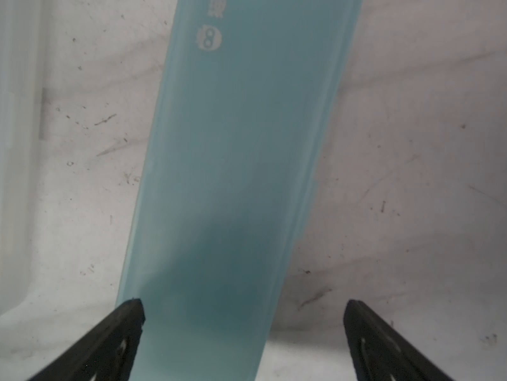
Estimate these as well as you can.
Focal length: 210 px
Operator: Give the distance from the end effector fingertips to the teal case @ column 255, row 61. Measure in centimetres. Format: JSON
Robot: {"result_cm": 10.8}
